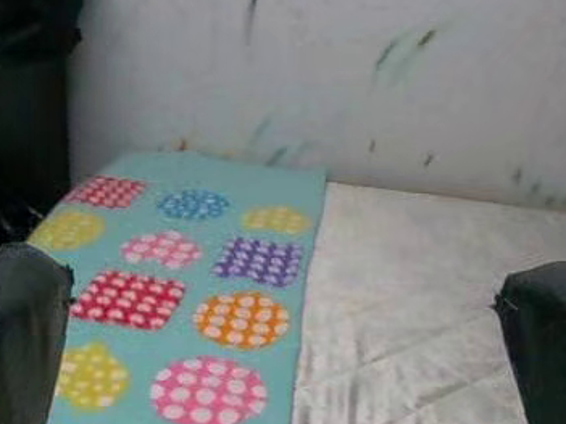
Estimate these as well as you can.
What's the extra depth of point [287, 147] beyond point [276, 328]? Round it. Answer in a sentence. With point [276, 328] set to zero depth, point [287, 147] sits at 0.56 metres.
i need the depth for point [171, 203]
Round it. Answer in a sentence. In this image, the depth of point [171, 203] is roughly 1.16 metres.
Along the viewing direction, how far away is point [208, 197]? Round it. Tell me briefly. The photo places point [208, 197] at a depth of 1.20 metres.
